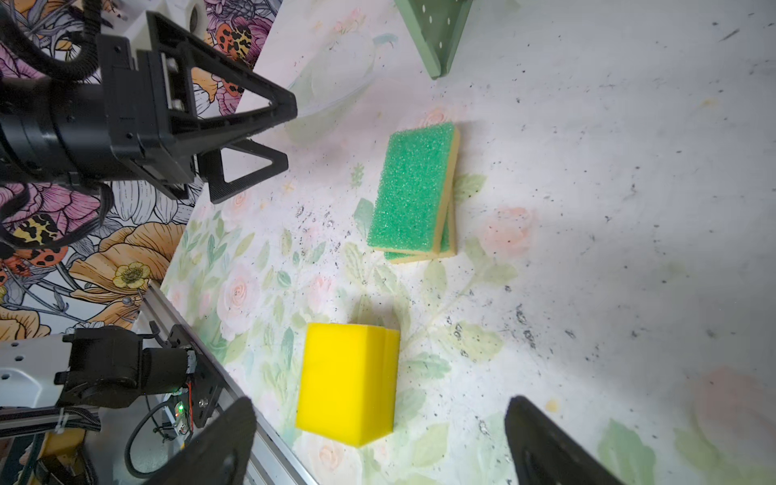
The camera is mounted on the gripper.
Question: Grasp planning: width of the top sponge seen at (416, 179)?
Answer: My estimate is 2.8 inches.

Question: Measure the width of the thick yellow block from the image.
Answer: 3.3 inches wide.

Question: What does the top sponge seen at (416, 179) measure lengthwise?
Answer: About 4.6 inches.

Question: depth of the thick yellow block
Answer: About 8.8 inches.

